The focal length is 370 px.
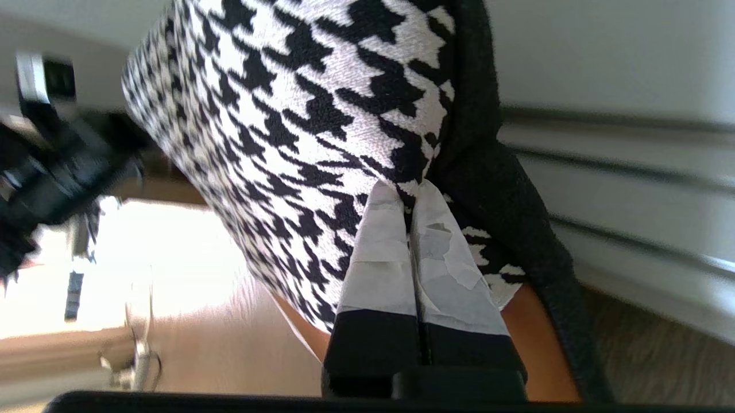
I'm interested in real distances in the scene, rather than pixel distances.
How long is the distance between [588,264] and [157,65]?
0.340 meters

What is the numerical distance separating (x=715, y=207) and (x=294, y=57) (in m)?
0.218

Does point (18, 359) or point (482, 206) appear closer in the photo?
point (482, 206)

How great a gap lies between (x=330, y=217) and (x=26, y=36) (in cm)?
49.1

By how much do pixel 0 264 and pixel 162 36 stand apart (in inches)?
12.02

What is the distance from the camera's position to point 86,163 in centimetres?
35.4

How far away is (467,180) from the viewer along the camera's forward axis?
14.7cm

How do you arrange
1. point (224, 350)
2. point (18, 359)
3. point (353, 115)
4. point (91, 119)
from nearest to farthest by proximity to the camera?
point (353, 115)
point (91, 119)
point (224, 350)
point (18, 359)

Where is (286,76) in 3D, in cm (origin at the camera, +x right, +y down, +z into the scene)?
(-3.7, -5.9, 16.5)

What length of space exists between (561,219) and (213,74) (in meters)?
0.237

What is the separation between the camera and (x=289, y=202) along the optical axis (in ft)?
0.659

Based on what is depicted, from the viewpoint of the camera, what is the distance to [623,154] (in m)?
0.214

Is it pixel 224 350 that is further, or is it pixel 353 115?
pixel 224 350

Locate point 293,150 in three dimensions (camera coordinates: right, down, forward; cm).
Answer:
(-3.7, -2.8, 18.1)

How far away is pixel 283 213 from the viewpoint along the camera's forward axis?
0.209 meters

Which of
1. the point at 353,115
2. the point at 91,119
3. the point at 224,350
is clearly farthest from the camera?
the point at 224,350

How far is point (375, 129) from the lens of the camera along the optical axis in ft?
0.455

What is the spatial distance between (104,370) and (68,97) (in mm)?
1386

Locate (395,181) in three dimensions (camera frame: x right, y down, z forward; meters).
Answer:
(0.010, -0.010, 0.140)

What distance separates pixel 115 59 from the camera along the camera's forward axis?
18.68 inches

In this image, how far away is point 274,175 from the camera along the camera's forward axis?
0.202m

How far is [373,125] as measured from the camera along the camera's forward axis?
13.8 cm
